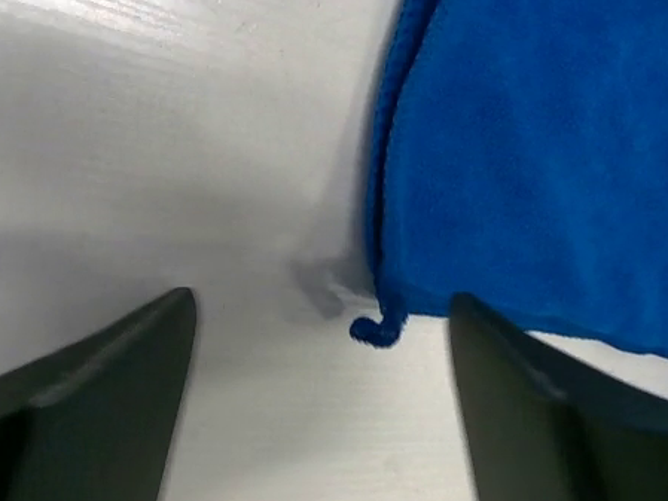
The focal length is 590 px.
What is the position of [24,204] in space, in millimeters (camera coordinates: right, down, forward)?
(-71, -11, 135)

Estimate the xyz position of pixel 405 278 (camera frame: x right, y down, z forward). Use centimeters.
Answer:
(2.3, 0.9, 18.6)

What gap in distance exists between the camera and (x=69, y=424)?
80mm

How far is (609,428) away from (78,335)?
0.426ft

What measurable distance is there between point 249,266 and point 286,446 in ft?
0.228

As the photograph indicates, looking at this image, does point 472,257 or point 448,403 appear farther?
point 448,403

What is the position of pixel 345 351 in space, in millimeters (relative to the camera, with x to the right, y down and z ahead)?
(4, 35, 205)

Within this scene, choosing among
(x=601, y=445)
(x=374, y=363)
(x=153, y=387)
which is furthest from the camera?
(x=374, y=363)

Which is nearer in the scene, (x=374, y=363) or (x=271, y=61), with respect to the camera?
(x=271, y=61)

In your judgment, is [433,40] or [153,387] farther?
[433,40]

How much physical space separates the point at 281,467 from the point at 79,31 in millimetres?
150

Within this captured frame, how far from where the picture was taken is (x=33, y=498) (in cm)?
7.1

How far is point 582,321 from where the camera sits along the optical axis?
23.1 cm

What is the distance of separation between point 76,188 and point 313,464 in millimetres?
129

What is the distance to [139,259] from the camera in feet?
0.505

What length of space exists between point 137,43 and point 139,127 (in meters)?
0.020

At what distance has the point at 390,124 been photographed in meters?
0.170

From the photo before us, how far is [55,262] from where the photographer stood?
0.469 feet

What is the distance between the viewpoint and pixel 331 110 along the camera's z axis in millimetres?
172

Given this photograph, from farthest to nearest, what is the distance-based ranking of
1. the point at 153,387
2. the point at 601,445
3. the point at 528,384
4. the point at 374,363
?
the point at 374,363
the point at 153,387
the point at 528,384
the point at 601,445

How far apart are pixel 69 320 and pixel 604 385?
12.4 centimetres

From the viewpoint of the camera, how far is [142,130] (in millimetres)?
144

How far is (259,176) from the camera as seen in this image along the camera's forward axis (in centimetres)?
16.6
